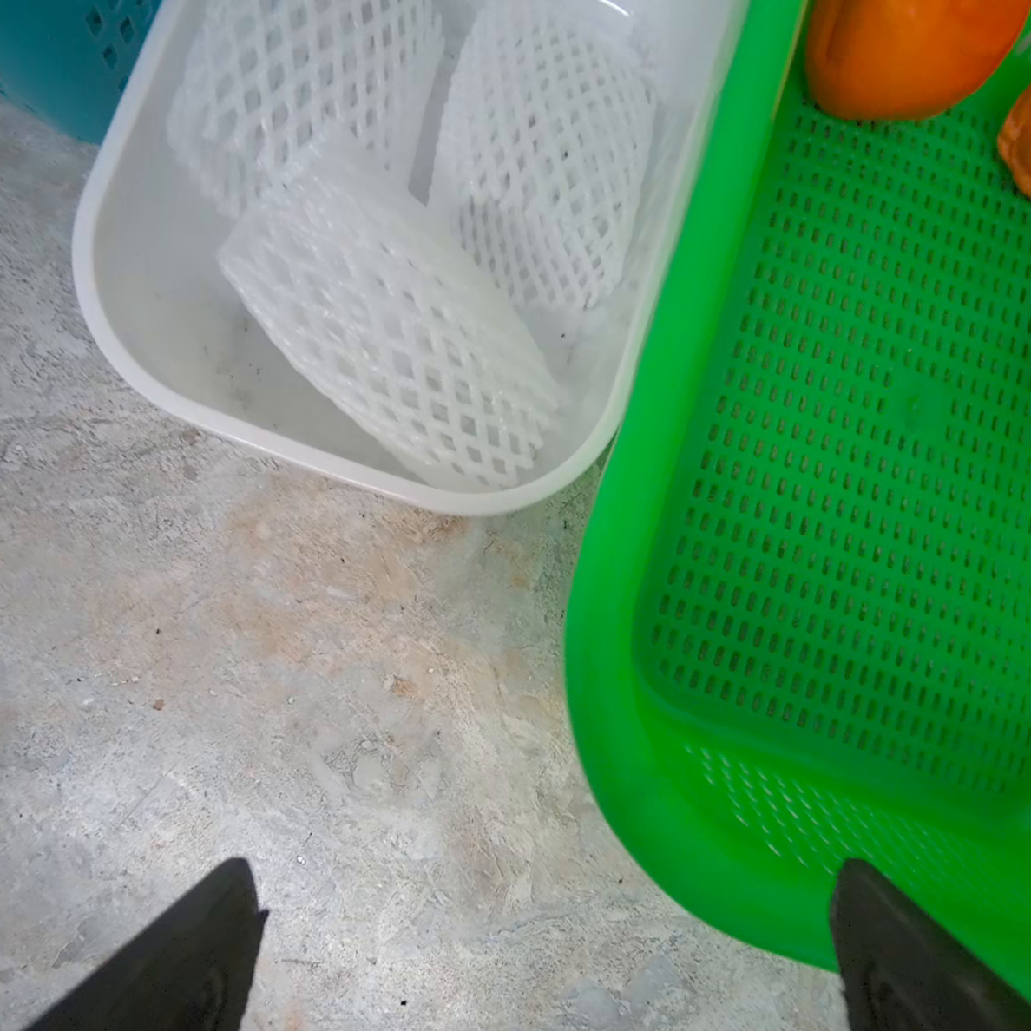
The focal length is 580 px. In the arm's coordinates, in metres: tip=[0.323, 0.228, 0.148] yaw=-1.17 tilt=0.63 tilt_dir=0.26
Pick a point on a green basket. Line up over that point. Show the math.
Green basket: at (629, 812)
Where the gripper would land: (502, 750)
Gap right in the image: about 0.026 m
Gap up in the image: about 0.001 m
Image right, in the arm's axes = (cos(yaw), sin(yaw)) = (cos(-1.17), sin(-1.17)) = (0.390, -0.921)
Image up, in the arm's axes = (-sin(yaw), cos(yaw)) = (0.921, 0.390)
Move = gap right * image right + gap up * image up = 0.026 * (0.390, -0.921) + 0.001 * (0.921, 0.390) = (0.011, -0.024) m
Target = tip + move = (0.323, 0.228) + (0.011, -0.024) = (0.334, 0.204) m
Length of the move = sqrt(0.011^2 + (-0.024)^2) = 0.026 m
Lined up before the move (within 0.02 m)? 0.026 >= 0.02, so no
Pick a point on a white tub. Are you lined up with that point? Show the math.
White tub: at (107, 298)
Where the gripper would land: (502, 750)
Gap right in the image: about -0.115 m
Gap up in the image: about 0.125 m
Image right, in the arm's axes = (cos(yaw), sin(yaw)) = (cos(-1.17), sin(-1.17)) = (0.390, -0.921)
Image up, in the arm's axes = (-sin(yaw), cos(yaw)) = (0.921, 0.390)
Move = gap right * image right + gap up * image up = -0.115 * (0.390, -0.921) + 0.125 * (0.921, 0.390) = (0.070, 0.155) m
Target = tip + move = (0.323, 0.228) + (0.070, 0.155) = (0.393, 0.383) m
Length of the move = sqrt(0.070^2 + 0.155^2) = 0.170 m
Lined up (within 0.02 m)? 0.170 >= 0.02, so no
